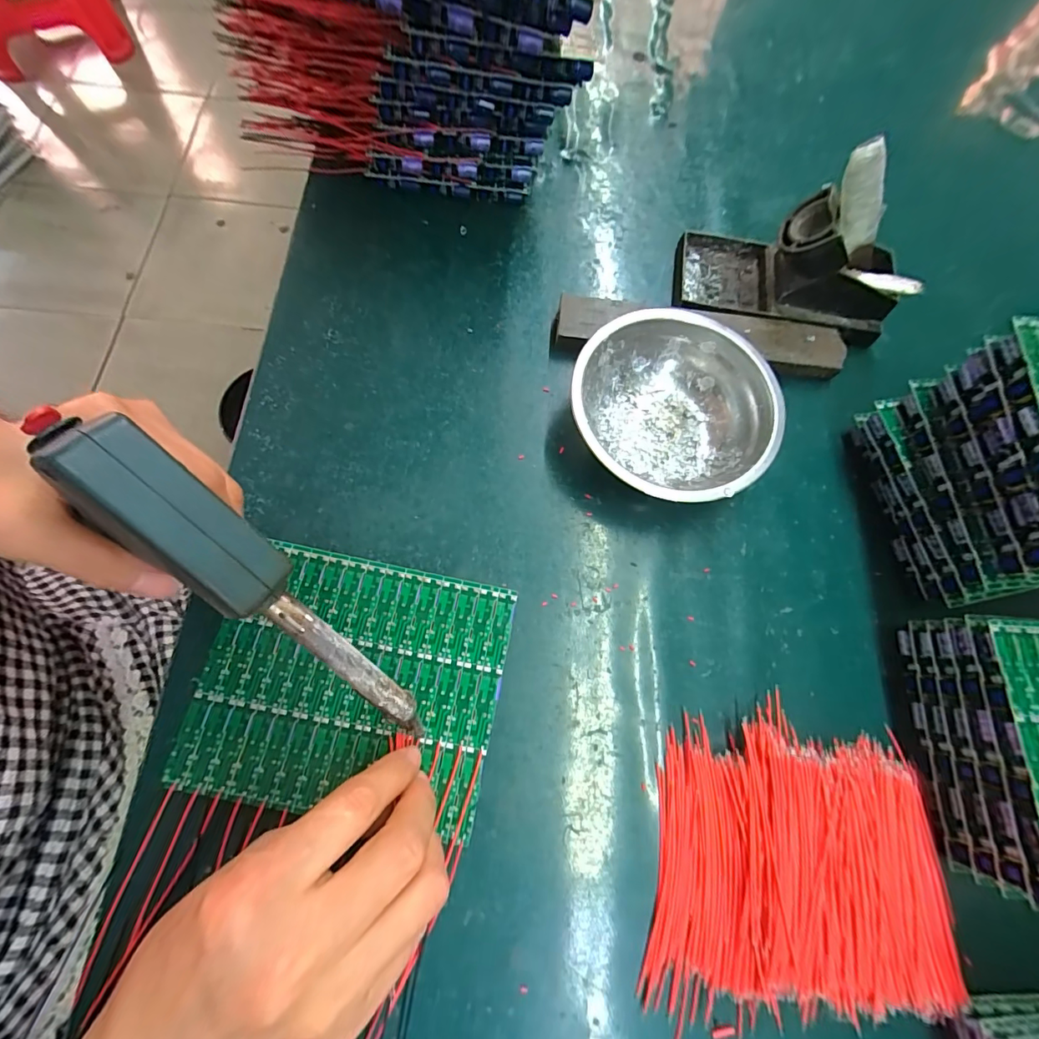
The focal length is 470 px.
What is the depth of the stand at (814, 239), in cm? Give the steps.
Opposite edges: (673, 284), (922, 284)
Physical span ≈ 17.1 cm
Span in the image = 922 - 673 = 249 px
Depth = focal length × physical span / span in the image = 470 × 17.1 / 249 = 32.3 cm
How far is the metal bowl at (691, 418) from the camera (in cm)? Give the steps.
Opposite edges: (570, 405), (786, 407)
Physical span ≈ 13.7 cm
Span in the image = √((786 - 570)² + (407 - 405)²) = 216 px
Depth = focal length × physical span / span in the image = 470 × 13.7 / 216 = 29.8 cm
